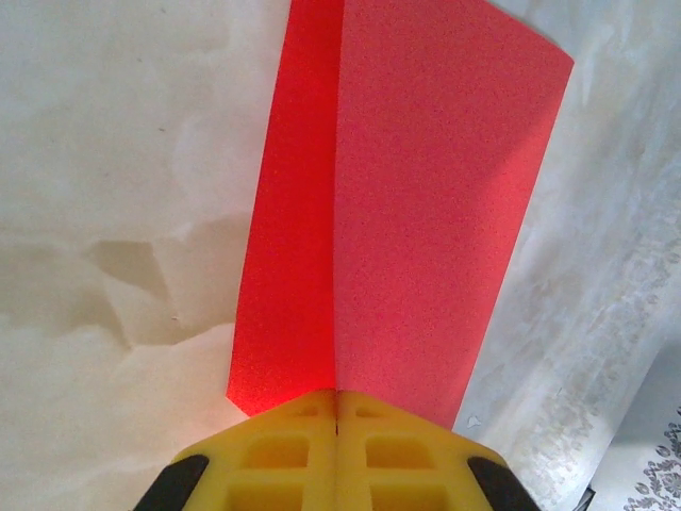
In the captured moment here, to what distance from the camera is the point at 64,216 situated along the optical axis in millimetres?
61

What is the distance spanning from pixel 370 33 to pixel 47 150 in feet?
0.19

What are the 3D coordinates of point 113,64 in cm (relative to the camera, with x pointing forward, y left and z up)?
(5.8, 3.1, 2.7)

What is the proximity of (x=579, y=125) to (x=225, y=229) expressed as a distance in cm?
14.1

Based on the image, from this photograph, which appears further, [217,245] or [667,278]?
[667,278]

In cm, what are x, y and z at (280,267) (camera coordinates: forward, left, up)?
(8.5, 1.1, -0.2)

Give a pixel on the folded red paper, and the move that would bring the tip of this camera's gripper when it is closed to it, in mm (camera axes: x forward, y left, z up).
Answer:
(426, 192), offset (10, -22, 51)

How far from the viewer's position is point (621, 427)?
1.873ft

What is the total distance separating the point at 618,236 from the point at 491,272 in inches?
5.54

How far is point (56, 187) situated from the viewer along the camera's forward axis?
59 mm

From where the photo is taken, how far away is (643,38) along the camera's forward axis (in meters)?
0.16

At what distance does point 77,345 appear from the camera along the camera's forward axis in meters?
0.07

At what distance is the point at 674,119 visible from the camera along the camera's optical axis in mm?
218

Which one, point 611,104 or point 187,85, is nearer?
point 187,85

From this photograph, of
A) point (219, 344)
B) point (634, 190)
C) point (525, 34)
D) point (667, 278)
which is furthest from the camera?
point (667, 278)

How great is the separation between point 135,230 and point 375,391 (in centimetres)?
8.1

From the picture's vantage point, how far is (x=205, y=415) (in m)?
0.09

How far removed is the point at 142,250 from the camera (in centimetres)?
7.0
